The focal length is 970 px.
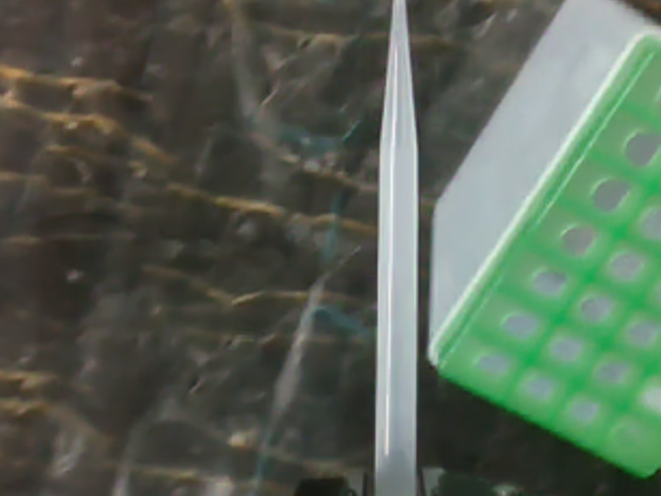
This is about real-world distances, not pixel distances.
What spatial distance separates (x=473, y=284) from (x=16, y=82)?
0.235m

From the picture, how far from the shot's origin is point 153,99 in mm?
425

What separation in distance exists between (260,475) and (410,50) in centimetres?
22.2

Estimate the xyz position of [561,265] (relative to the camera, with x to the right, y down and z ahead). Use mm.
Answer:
(70, 5, 291)

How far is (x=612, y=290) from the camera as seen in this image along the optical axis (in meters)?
0.292

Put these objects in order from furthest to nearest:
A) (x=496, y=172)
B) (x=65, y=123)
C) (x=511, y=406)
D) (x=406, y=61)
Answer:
(x=65, y=123)
(x=406, y=61)
(x=496, y=172)
(x=511, y=406)

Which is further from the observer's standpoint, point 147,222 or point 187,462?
point 187,462

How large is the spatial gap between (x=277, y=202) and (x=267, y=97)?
0.047m

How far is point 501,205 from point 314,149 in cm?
12.4

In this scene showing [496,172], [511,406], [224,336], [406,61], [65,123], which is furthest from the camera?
[224,336]

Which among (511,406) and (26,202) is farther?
(26,202)

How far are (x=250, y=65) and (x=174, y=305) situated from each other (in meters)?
0.119

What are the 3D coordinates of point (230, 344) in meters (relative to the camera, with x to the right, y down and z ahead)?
(-0.047, 0.045, 0.462)

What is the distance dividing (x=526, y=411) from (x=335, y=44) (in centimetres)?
18.2

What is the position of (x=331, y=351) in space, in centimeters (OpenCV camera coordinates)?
(0.1, 4.8, 45.8)

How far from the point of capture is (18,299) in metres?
0.464

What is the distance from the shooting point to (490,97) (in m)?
0.410

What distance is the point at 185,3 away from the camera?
1.342ft

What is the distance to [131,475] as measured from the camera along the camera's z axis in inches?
19.39

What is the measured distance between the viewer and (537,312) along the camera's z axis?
297 millimetres

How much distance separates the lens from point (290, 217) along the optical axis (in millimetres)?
438

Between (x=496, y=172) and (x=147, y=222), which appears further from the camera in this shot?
(x=147, y=222)

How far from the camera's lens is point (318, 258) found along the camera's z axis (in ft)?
1.453
